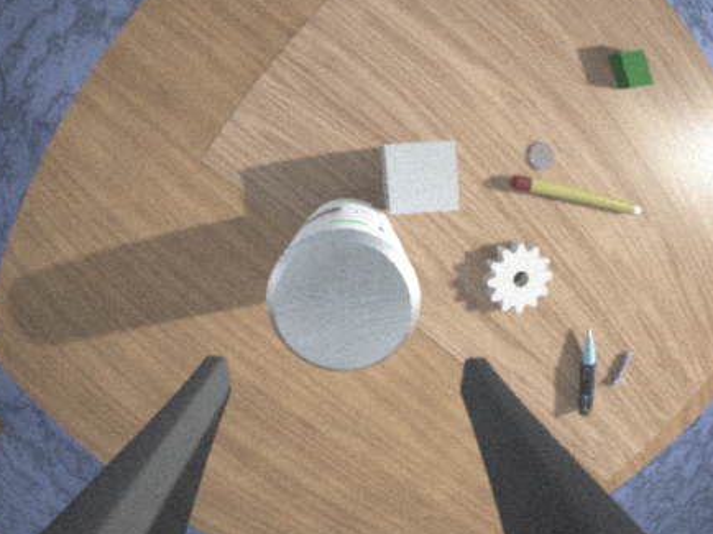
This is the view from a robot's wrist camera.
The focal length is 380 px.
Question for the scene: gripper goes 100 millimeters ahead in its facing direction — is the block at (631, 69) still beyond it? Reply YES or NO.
YES

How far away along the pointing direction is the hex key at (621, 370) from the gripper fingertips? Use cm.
15

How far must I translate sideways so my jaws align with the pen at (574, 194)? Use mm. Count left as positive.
-170

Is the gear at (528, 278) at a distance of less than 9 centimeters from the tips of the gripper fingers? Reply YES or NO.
NO

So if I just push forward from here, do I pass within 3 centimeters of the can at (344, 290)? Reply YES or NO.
YES

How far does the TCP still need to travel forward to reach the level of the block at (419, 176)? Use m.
0.13

